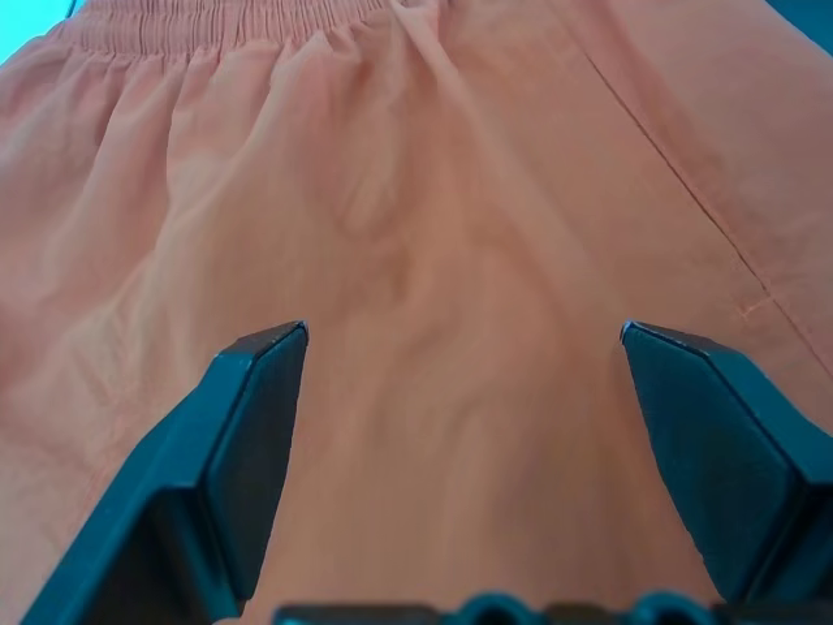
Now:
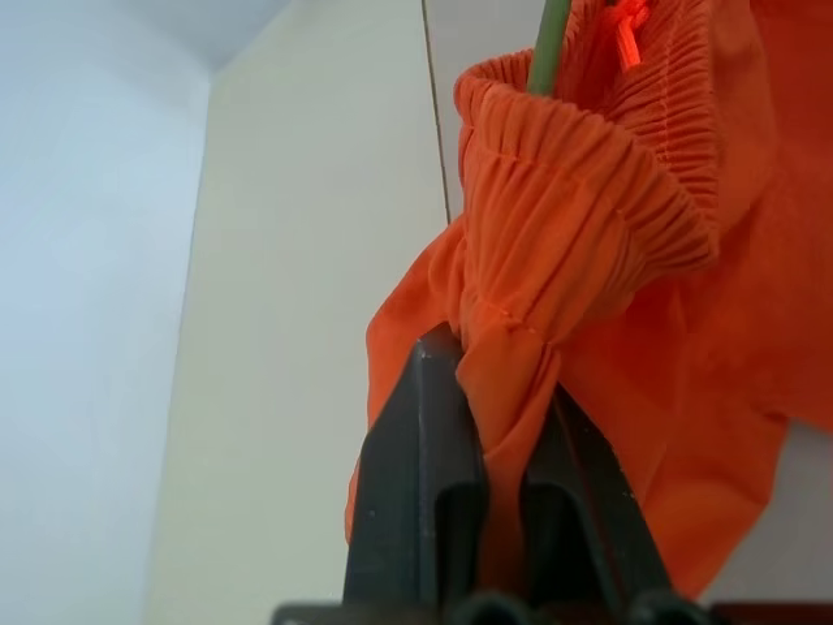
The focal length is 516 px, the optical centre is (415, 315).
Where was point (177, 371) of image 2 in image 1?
out of view
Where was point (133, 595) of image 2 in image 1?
out of view
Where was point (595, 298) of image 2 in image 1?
moved
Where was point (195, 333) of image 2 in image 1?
out of view
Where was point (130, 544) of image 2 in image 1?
out of view
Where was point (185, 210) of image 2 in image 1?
out of view
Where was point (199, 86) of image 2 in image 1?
out of view
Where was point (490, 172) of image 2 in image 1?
moved
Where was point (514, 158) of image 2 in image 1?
moved
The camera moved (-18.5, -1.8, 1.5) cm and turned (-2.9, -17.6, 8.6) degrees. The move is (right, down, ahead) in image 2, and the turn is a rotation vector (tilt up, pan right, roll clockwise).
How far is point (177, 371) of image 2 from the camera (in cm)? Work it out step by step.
In image 1: out of view, so can't triangulate
Depth by eye ≈ 57.8 cm
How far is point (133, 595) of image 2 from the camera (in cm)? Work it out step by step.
In image 1: out of view, so can't triangulate
Depth by eye ≈ 47.4 cm
